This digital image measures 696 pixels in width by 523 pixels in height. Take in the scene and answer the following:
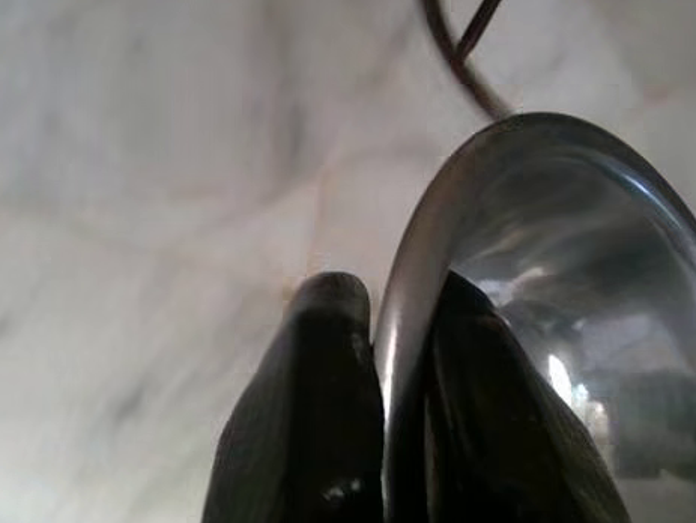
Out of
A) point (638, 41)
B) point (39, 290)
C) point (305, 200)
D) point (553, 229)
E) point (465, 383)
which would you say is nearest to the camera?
point (465, 383)

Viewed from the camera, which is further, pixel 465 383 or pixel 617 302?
pixel 617 302

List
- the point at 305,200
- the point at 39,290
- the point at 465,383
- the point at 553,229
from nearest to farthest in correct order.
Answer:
1. the point at 465,383
2. the point at 553,229
3. the point at 39,290
4. the point at 305,200

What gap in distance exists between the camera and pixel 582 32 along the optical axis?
0.830m

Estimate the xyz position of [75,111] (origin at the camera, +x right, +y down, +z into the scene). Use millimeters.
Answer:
(-337, -185, 746)

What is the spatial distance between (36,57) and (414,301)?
2.753 ft

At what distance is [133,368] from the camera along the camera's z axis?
0.646 m

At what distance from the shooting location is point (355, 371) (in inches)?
2.58

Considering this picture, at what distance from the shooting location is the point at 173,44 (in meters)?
0.791

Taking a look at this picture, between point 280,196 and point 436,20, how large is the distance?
0.871 ft

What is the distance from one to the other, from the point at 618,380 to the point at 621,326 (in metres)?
0.015

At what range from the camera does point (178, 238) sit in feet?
2.265

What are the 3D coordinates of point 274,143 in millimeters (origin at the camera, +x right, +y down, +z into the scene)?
(-93, -147, 762)

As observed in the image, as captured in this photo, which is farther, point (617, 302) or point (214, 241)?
point (214, 241)

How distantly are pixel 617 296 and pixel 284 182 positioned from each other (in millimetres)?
606

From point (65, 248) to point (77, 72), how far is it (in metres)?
0.250

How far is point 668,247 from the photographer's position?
159 mm

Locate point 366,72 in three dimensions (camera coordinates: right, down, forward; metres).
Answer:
(0.023, -0.247, 0.803)

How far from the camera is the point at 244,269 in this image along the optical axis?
689 mm

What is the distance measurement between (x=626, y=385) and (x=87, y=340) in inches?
23.36

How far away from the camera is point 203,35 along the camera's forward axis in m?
0.796

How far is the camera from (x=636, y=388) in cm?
16.7

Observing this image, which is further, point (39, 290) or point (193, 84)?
point (193, 84)
